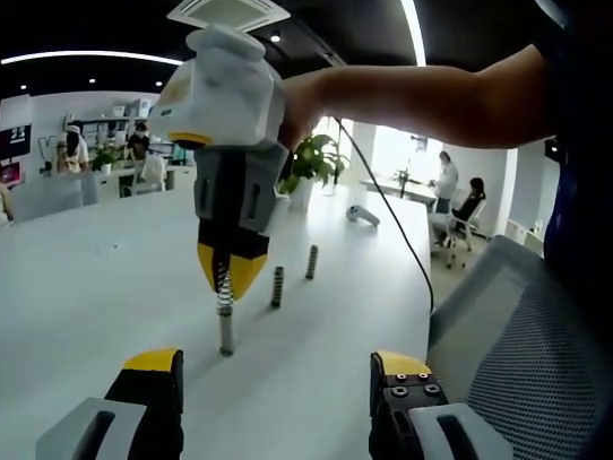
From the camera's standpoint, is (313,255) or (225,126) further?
(313,255)

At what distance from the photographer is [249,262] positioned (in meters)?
0.181

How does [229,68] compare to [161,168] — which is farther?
[161,168]

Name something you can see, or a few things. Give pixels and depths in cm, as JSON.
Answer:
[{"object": "spring", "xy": [225, 285], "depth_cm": 19.6}]

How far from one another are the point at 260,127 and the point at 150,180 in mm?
2822

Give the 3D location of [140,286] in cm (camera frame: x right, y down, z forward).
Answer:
(-25.3, 8.5, 29.7)

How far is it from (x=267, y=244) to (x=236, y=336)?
0.135 meters

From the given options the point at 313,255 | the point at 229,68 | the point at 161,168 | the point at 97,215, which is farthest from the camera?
the point at 161,168

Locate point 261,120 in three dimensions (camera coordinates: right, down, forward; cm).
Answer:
(-2.5, -6.5, 12.9)

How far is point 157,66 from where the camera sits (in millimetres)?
3405

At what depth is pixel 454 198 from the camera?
3.564 meters

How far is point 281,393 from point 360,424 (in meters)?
0.079

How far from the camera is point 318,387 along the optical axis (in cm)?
19.4

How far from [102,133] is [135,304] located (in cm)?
538.6

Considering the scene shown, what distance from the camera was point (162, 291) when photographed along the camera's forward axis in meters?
0.300

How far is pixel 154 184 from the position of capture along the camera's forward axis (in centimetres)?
233.9

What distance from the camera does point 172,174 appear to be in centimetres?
261.7

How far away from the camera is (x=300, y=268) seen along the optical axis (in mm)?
439
